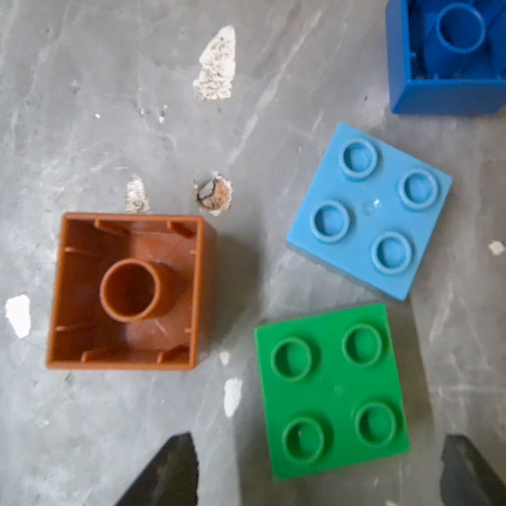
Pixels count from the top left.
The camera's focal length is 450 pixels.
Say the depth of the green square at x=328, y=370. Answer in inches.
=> The range from the camera to the green square at x=328, y=370 is 4.2 inches.
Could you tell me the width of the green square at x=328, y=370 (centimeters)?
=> For the green square at x=328, y=370, the width is 3.2 centimeters.
